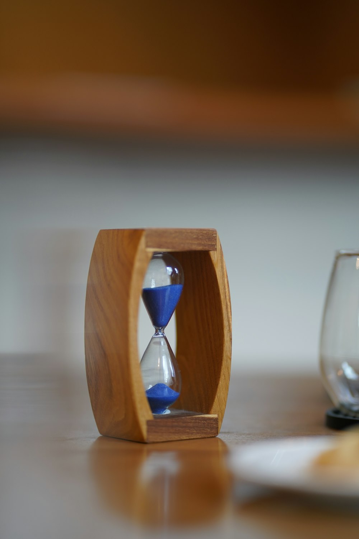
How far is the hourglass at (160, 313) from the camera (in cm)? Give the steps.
Edges: (163, 253), (159, 414)
Actual size ~ 9.1 cm
Size in the image = sqrt((163 - 159)**2 + (414 - 253)**2) = 161 px
Focal length ~ 1220 px
Depth = focal length * actual size / size in the image = 1220 * 9.1 / 161 = 69.0 cm
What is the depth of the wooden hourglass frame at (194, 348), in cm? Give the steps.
Edges: (156, 228), (156, 442)
Actual size ~ 12.1 cm
Size in the image = 442 - 228 = 214 px
Depth = focal length * actual size / size in the image = 1220 * 12.1 / 214 = 69.0 cm
